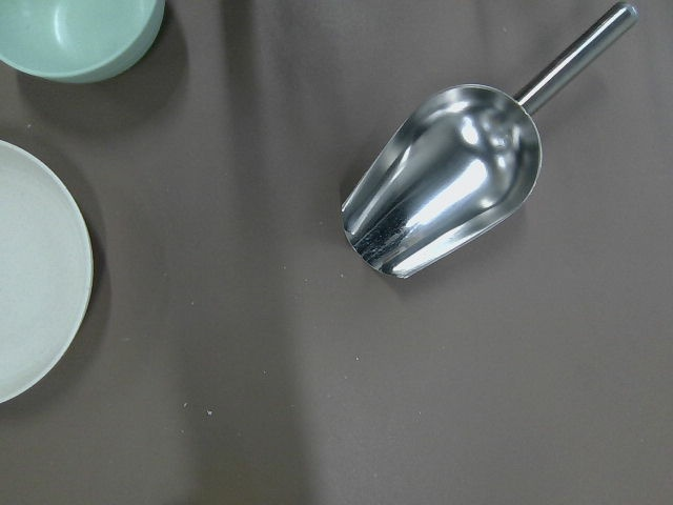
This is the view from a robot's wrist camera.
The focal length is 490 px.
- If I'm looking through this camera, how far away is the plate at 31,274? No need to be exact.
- approximately 37 cm
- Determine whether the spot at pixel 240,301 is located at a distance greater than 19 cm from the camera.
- yes
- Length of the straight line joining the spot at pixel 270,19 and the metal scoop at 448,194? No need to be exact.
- approximately 19 cm
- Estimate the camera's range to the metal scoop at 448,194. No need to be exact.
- approximately 35 cm
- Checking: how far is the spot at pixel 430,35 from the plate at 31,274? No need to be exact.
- approximately 36 cm
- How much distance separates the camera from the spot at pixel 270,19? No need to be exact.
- approximately 38 cm
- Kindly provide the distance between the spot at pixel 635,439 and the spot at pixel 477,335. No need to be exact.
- approximately 14 cm
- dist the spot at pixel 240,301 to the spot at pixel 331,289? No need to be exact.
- approximately 7 cm
